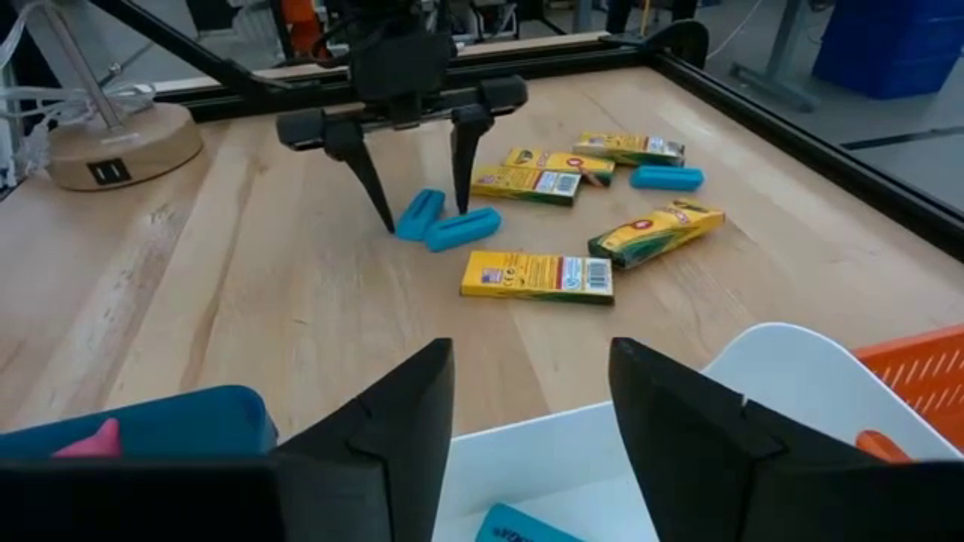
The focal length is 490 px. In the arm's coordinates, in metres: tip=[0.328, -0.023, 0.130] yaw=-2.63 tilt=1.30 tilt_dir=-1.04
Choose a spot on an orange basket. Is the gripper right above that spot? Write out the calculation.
Orange basket: at (915, 362)
Spot straight below the gripper: below the image
Offset right in the image ≈ 0.167 m
Offset up in the image ≈ 0.067 m
Image right, in the arm's axes = (cos(yaw), sin(yaw)) = (cos(-2.63), sin(-2.63)) = (-0.872, -0.490)
Image up, in the arm's axes = (-sin(yaw), cos(yaw)) = (0.490, -0.872)
Move = offset right × image right + offset up × image up = 0.167 × (-0.872, -0.490) + 0.067 × (0.490, -0.872) = (-0.113, -0.140) m
New position = tip + move = (0.328, -0.023) + (-0.113, -0.140) = (0.215, -0.163) m
Distance to move = √((-0.113)² + (-0.140)²) = 0.180 m
Lined up (within 0.02 m)? 0.180 ≥ 0.02, so no
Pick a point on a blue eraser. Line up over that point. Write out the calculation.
Blue eraser: at (424, 211)
Spot straight below the gripper: below the image
Offset right in the image ≈ -0.065 m
Offset up in the image ≈ 0.258 m
Image right, in the arm's axes = (cos(yaw), sin(yaw)) = (cos(-2.63), sin(-2.63)) = (-0.872, -0.490)
Image up, in the arm's axes = (-sin(yaw), cos(yaw)) = (0.490, -0.872)
Move = offset right × image right + offset up × image up = -0.065 × (-0.872, -0.490) + 0.258 × (0.490, -0.872) = (0.183, -0.193) m
New position = tip + move = (0.328, -0.023) + (0.183, -0.193) = (0.511, -0.216) m
Distance to move = √(0.183² + (-0.193)²) = 0.266 m
Lined up to begin with (within 0.02 m)? 0.266 ≥ 0.02, so no
